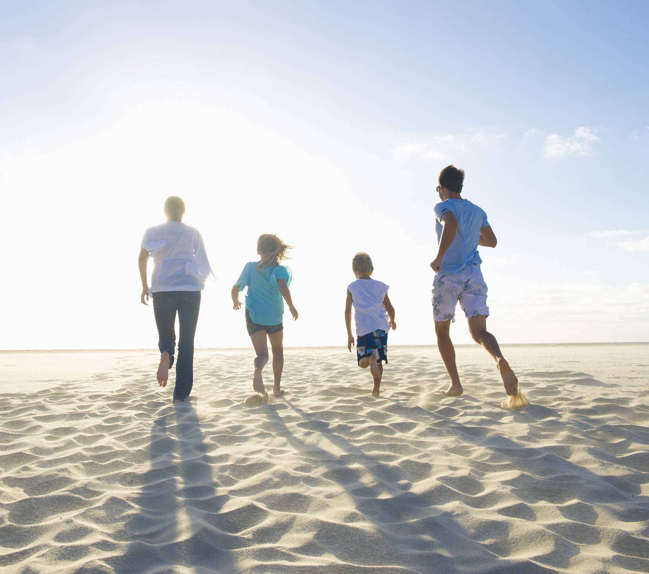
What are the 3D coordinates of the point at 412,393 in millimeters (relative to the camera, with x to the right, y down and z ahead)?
(973, 1177, 5031)

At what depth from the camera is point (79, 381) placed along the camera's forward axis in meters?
6.49

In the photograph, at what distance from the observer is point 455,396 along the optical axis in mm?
4766

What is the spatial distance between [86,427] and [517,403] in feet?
12.3

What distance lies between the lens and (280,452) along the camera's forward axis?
3127 millimetres

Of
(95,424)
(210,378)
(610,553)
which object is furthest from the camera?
(210,378)

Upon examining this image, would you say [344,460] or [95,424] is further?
[95,424]

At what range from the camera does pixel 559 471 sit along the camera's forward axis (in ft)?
8.88

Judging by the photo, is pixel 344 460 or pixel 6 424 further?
pixel 6 424

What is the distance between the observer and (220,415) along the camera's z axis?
4.22 metres

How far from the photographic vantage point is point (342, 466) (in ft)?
9.25

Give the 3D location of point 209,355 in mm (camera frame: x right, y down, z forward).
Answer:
(-2746, 1646, 10938)

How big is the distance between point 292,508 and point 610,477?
1835mm

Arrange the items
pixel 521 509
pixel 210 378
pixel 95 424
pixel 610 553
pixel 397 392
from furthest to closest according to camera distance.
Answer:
pixel 210 378 → pixel 397 392 → pixel 95 424 → pixel 521 509 → pixel 610 553

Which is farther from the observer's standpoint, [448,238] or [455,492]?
[448,238]

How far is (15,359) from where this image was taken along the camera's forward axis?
436 inches

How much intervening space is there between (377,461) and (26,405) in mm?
3841

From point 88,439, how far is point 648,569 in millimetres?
3547

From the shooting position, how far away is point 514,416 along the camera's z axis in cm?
391

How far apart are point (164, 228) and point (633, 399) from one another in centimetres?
502

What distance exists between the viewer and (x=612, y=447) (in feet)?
10.3

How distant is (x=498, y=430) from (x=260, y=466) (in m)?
1.86

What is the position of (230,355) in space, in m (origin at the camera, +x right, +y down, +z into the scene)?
(-2.25, 1.63, 10.91)
